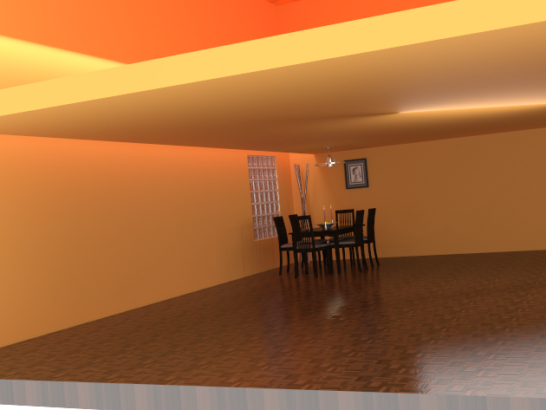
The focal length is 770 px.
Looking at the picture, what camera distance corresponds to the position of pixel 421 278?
348 inches

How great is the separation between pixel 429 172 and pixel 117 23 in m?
5.58

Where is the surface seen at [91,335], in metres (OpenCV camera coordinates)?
(-1.55, 1.12, 6.46)

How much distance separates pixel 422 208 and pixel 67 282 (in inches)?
251

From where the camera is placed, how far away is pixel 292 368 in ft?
15.2

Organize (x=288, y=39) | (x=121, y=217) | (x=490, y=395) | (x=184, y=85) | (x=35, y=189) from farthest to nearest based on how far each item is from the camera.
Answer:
1. (x=121, y=217)
2. (x=35, y=189)
3. (x=184, y=85)
4. (x=288, y=39)
5. (x=490, y=395)

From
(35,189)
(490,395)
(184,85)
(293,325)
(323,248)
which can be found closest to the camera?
(490,395)

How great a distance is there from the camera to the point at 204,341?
5807 mm

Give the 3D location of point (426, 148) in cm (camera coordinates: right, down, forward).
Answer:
(230, -84, 1180)

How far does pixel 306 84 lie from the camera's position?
480cm

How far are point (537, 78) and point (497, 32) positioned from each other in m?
2.03

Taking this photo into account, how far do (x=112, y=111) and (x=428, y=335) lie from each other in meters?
2.66

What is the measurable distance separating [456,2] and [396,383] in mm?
1946

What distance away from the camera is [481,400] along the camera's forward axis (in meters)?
3.76

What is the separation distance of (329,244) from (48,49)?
4699 millimetres

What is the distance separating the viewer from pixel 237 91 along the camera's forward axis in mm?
4802

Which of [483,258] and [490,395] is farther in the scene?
[483,258]

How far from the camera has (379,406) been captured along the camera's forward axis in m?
3.95

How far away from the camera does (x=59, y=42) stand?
23.8 feet

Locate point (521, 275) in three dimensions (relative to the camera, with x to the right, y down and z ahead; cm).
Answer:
(263, 75, 844)

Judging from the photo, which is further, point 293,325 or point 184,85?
point 293,325

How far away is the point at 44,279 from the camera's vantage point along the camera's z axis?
679 centimetres

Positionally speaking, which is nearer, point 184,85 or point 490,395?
point 490,395
